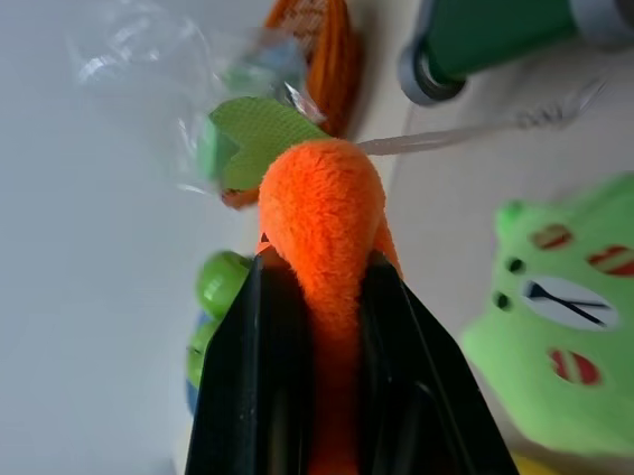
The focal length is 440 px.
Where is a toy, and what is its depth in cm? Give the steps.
Location: (552, 336)
Opposite edges: (547, 207), (547, 446)
Size in pixels = 446 - 207 = 239 px
Real size ≈ 8.4 cm
Distance from the camera = focal length * real size / size in pixels = 440 * 8.4 / 239 = 15.5 cm
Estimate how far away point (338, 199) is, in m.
0.07
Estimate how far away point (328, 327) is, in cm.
7.0
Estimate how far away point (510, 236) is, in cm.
17.0
